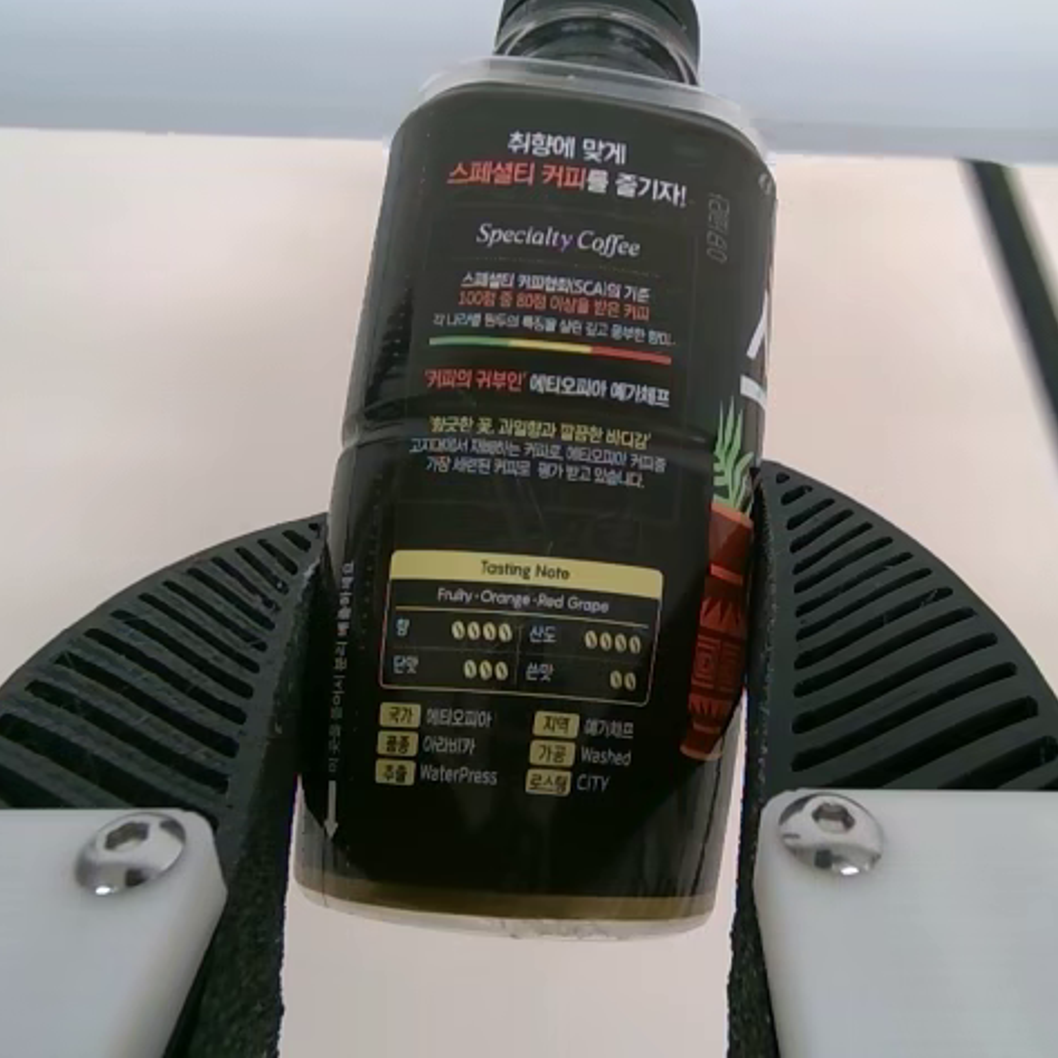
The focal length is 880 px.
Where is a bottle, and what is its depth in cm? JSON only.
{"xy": [531, 620], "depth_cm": 9.7}
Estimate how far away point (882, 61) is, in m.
0.363
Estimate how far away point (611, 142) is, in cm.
10.6
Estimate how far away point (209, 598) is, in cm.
9.8
